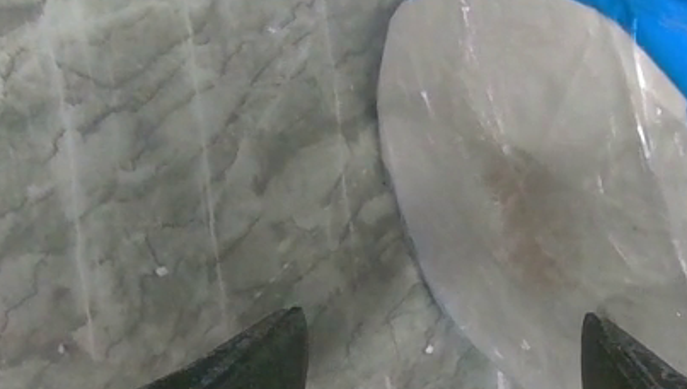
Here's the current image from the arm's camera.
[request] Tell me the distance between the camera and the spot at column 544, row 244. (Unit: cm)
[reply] 14.9 centimetres.
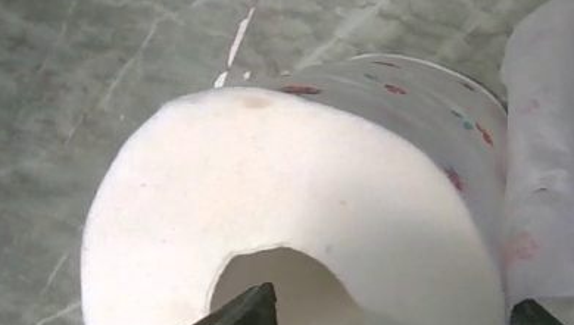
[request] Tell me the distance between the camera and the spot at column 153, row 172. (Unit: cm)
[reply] 15.5 centimetres.
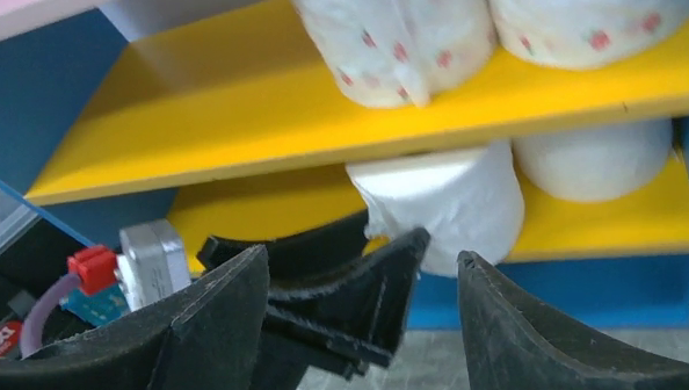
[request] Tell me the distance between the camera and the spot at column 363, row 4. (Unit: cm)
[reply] 24.1 centimetres.
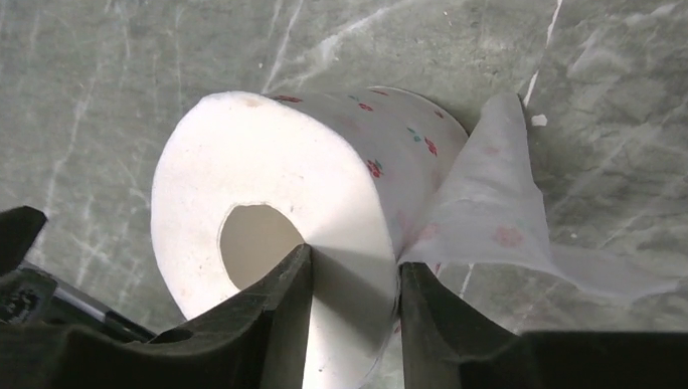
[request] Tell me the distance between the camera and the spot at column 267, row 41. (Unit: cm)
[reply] 26.5 centimetres.
